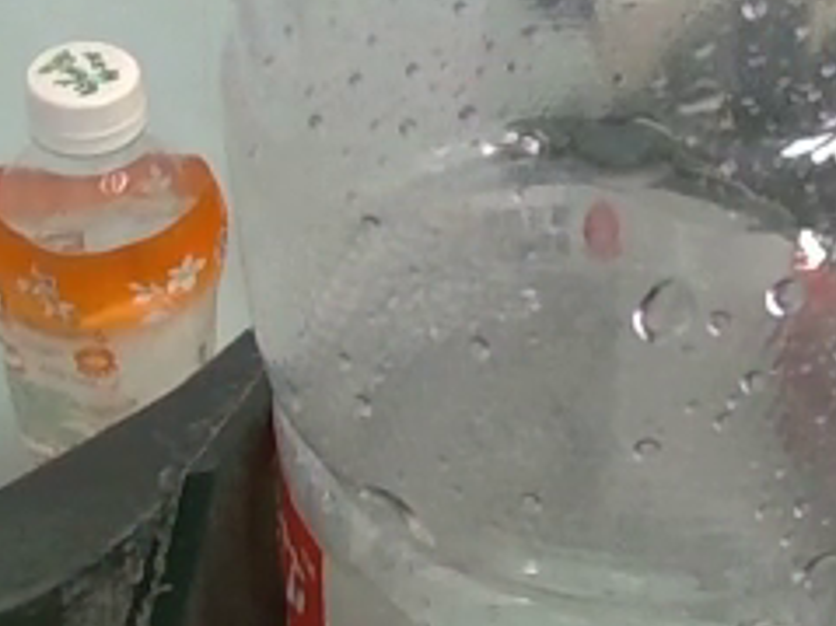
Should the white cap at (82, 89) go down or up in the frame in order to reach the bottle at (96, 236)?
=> Down.
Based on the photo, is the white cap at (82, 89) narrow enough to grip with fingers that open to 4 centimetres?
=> Yes.
